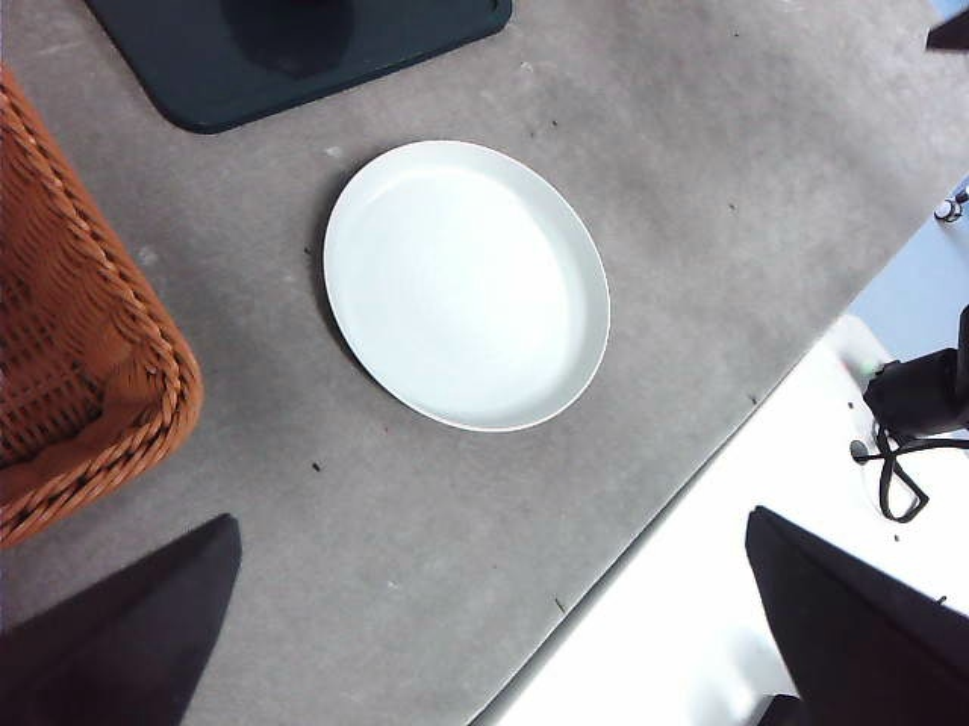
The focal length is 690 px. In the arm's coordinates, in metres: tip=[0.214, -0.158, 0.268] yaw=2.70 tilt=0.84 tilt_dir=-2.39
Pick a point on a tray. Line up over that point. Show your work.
Tray: at (197, 61)
Where the gripper would land: (306, 612)
Gap right in the picture ≈ -0.094 m
Gap up in the picture ≈ 0.285 m
Picture right, in the arm's axes = (cos(yaw), sin(yaw)) = (cos(2.70), sin(2.70)) = (-0.904, 0.427)
Picture up, in the arm's axes = (-sin(yaw), cos(yaw)) = (-0.427, -0.904)
Move = gap right * picture right + gap up * picture up = -0.094 * (-0.904, 0.427) + 0.285 * (-0.427, -0.904) = (-0.037, -0.298) m
Goal = tip + move = (0.214, -0.158) + (-0.037, -0.298) = (0.177, -0.456) m
Length of the move = sqrt((-0.037)^2 + (-0.298)^2) = 0.300 m
Lined up before the move (within 0.02 m)? 0.300 >= 0.02, so no
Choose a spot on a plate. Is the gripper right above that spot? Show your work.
Plate: at (465, 283)
Where the gripper would land: (306, 612)
Gap right in the picture ≈ 0.074 m
Gap up in the picture ≈ 0.191 m
Picture right, in the arm's axes = (cos(yaw), sin(yaw)) = (cos(2.70), sin(2.70)) = (-0.904, 0.427)
Picture up, in the arm's axes = (-sin(yaw), cos(yaw)) = (-0.427, -0.904)
Move = gap right * picture right + gap up * picture up = 0.074 * (-0.904, 0.427) + 0.191 * (-0.427, -0.904) = (-0.148, -0.141) m
Goal = tip + move = (0.214, -0.158) + (-0.148, -0.141) = (0.066, -0.299) m
Length of the move = sqrt((-0.148)^2 + (-0.141)^2) = 0.204 m
Lined up (within 0.02 m)? 0.204 >= 0.02, so no
